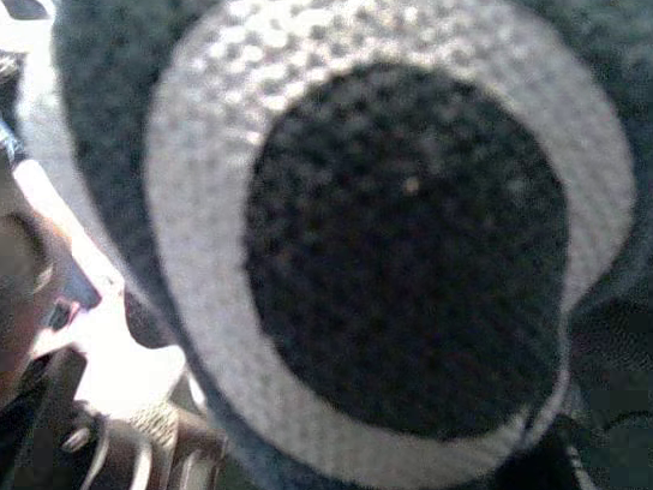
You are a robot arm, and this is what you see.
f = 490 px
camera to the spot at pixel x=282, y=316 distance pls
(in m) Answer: 0.070 m.
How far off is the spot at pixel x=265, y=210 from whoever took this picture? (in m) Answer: 0.066 m.
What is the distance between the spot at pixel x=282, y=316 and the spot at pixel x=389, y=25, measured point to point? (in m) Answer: 0.042 m.
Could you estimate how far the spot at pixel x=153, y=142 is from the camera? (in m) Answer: 0.065 m.
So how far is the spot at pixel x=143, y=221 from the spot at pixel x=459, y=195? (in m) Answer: 0.045 m.
